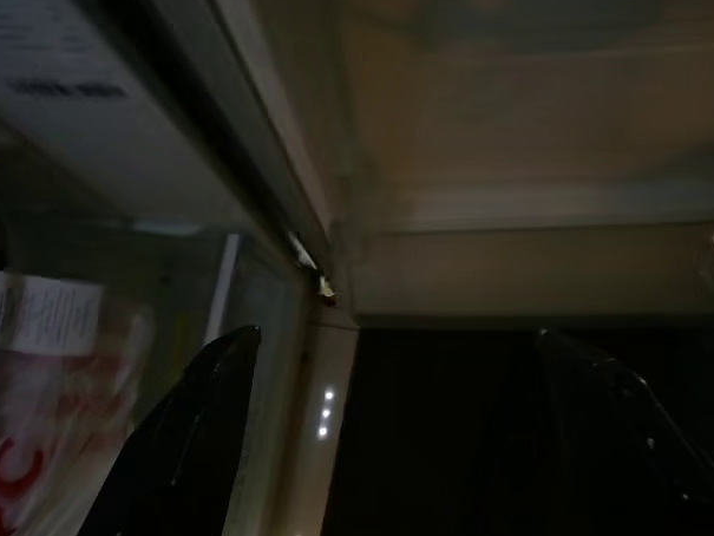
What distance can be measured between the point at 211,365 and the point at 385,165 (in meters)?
0.374

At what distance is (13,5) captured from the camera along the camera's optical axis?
0.607 ft

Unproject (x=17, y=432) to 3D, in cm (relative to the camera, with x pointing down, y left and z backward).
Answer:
(8.4, 17.3, -24.8)

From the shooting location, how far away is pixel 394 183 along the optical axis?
470 mm

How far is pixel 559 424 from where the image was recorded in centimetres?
9.5

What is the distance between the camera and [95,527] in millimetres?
63

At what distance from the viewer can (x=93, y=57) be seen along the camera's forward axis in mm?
214

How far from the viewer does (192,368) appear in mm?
87

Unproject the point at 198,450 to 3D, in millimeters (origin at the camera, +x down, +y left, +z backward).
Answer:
(28, 24, -74)

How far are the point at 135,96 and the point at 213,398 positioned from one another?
21.1 centimetres

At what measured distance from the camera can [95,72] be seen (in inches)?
8.79

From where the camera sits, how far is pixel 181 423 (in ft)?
0.248

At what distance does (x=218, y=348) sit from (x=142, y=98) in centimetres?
19.9

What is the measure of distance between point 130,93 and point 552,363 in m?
0.234

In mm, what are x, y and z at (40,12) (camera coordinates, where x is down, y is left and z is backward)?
(-99, 122, -189)

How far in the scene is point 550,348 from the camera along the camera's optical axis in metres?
0.101

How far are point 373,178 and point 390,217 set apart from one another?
75 millimetres
